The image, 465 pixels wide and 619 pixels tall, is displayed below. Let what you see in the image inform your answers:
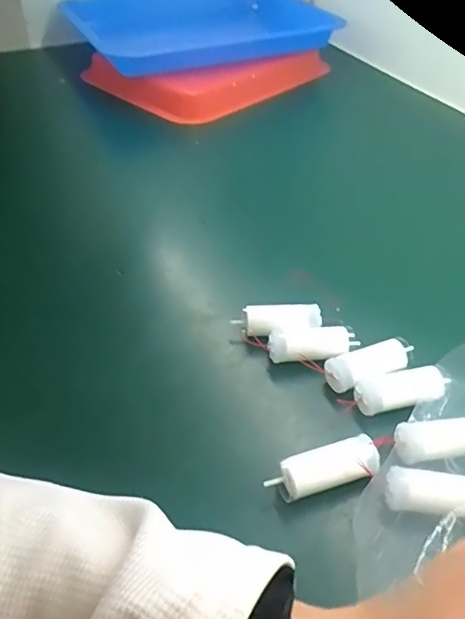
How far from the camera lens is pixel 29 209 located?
0.800 m

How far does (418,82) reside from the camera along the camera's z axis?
97.3 centimetres

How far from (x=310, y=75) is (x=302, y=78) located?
1.6 centimetres

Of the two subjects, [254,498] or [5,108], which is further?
[5,108]

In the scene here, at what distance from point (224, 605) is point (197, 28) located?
82.6cm

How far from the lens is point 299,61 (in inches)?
29.33

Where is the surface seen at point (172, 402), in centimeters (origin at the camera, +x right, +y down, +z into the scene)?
(-3.6, 5.6, 33.5)

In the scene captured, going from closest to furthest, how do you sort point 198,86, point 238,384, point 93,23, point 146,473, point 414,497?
point 414,497, point 146,473, point 238,384, point 198,86, point 93,23

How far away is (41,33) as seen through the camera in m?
0.848

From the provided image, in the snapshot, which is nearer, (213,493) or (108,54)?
(213,493)

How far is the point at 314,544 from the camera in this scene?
11.39 inches

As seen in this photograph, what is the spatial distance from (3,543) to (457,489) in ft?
0.670

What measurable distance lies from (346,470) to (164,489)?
0.309 feet

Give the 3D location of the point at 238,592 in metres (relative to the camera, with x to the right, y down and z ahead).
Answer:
(0.002, 0.089, 0.174)

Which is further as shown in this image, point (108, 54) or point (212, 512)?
point (108, 54)

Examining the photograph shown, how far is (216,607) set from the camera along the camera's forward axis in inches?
6.64

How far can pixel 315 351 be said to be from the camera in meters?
0.346

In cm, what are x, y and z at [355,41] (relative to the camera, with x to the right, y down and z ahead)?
(20.9, -45.5, 93.9)

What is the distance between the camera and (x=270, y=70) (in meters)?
0.716

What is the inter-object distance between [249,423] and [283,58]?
0.580m

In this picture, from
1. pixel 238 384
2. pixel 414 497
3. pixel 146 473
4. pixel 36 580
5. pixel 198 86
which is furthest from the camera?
pixel 198 86

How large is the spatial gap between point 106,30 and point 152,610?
748 mm

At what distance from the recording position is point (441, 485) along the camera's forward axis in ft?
0.888
